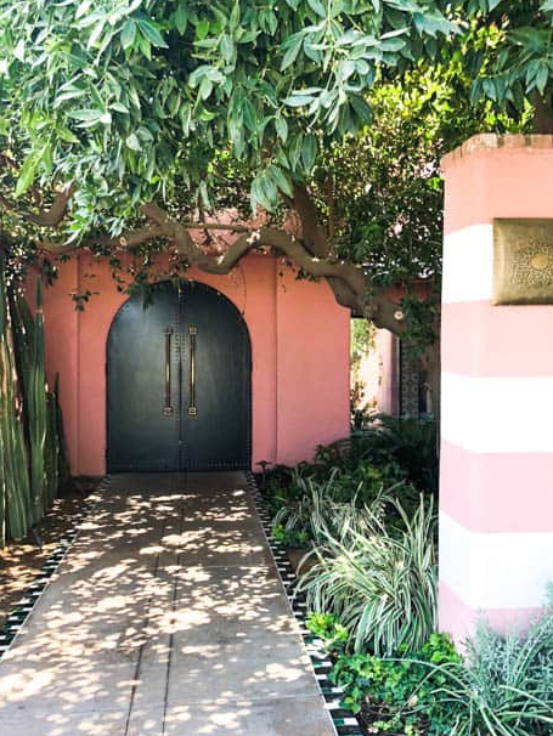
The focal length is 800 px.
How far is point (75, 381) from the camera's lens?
9.28 meters

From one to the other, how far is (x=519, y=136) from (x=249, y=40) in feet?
4.80

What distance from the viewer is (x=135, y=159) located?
11.2 feet

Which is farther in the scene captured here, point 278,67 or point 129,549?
point 129,549

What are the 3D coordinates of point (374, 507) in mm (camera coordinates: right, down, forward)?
(729, 1030, 5909)

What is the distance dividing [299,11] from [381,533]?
3727mm

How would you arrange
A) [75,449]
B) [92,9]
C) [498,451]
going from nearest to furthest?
[92,9] → [498,451] → [75,449]

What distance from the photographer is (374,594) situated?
14.2ft

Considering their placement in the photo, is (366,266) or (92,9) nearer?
(92,9)

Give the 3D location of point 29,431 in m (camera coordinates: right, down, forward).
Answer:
(-2.08, 0.54, 6.78)

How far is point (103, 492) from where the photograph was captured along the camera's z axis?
27.6ft

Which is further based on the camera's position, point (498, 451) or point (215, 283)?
point (215, 283)

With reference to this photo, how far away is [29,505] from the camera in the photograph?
21.8 feet

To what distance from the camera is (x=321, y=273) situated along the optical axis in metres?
6.59

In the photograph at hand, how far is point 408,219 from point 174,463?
4.41 metres

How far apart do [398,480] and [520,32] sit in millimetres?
4742

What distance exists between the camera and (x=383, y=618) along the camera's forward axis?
417 centimetres

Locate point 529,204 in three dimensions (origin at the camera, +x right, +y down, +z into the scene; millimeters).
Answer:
(1170, -756, 3687)

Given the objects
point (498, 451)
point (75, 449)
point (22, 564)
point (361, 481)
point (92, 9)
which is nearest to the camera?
point (92, 9)

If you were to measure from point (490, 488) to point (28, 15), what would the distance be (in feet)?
9.04

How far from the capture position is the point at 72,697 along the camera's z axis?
3764 millimetres

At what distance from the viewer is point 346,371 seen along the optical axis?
9471 millimetres

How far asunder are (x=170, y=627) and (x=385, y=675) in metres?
1.41
